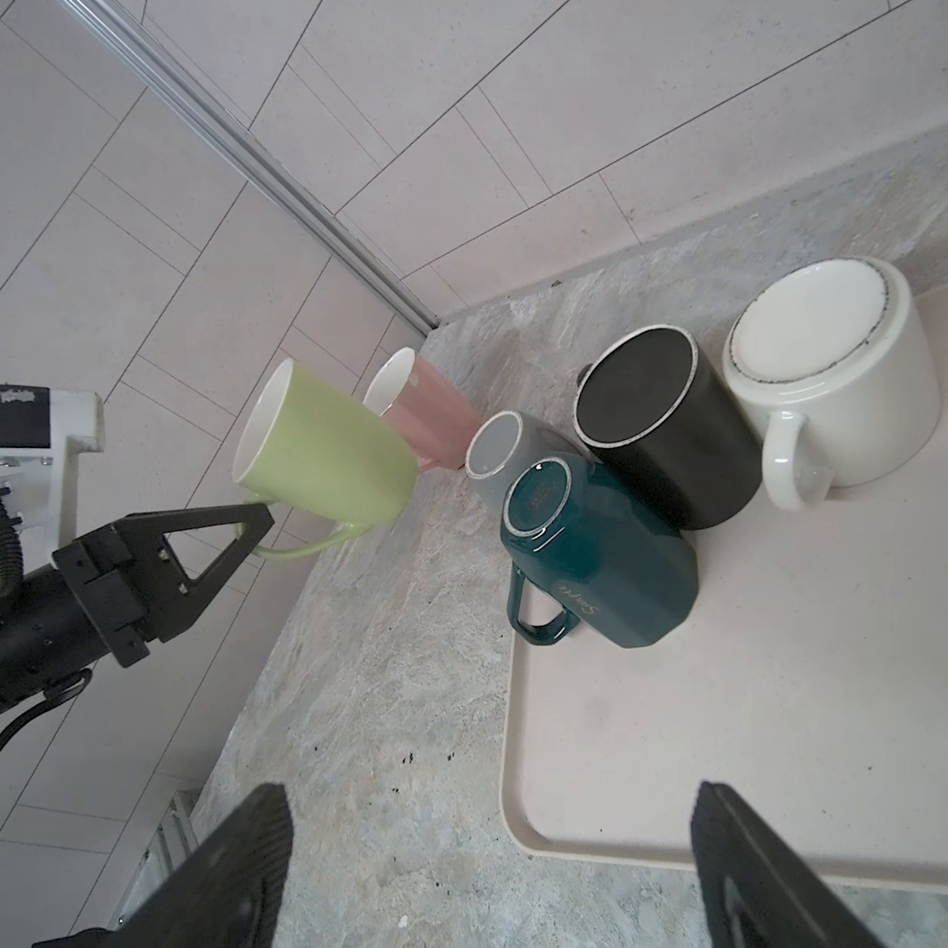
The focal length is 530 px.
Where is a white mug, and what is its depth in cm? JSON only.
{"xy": [827, 350], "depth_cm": 24.2}
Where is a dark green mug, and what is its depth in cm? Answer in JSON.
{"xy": [590, 544], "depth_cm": 27.4}
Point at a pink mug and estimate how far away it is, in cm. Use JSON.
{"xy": [422, 406], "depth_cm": 51.3}
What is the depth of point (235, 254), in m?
0.71
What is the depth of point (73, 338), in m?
0.62
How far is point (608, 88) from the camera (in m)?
0.45
